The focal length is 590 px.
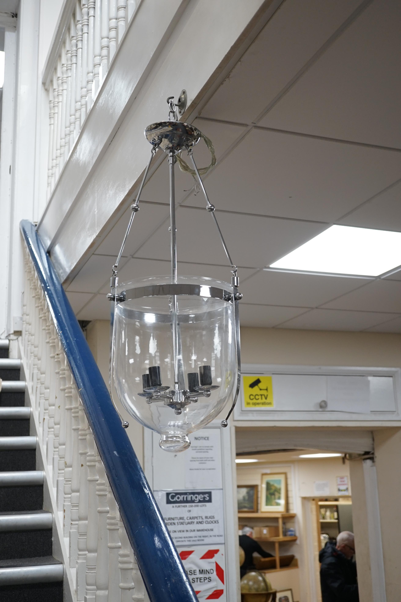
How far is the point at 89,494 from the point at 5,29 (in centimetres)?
405

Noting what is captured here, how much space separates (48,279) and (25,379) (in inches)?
28.9

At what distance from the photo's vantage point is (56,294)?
104 inches

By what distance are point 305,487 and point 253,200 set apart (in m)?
7.50

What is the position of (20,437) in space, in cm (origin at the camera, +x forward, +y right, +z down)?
(273, -83, 63)

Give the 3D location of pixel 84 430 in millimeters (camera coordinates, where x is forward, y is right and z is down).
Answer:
(1995, -391, 435)

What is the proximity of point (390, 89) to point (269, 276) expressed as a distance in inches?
61.7

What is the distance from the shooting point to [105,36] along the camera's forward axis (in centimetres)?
259

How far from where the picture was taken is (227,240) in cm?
258

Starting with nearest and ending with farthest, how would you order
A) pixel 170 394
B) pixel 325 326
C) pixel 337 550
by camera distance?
1. pixel 170 394
2. pixel 325 326
3. pixel 337 550

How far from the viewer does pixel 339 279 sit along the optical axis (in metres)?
3.08

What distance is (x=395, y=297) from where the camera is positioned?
3.40 m

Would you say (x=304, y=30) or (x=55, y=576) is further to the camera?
(x=55, y=576)

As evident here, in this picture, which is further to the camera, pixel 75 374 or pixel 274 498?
pixel 274 498

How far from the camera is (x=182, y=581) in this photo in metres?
1.30

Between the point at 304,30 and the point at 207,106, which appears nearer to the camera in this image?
the point at 304,30

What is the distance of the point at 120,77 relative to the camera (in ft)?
7.22

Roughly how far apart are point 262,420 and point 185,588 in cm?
278

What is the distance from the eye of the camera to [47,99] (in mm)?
3936

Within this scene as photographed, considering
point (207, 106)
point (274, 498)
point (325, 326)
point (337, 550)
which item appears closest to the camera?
point (207, 106)

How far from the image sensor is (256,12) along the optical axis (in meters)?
1.30

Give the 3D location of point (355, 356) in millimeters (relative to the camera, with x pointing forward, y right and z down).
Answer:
(4352, 1139, 410)

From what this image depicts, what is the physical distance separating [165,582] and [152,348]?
1.69 ft
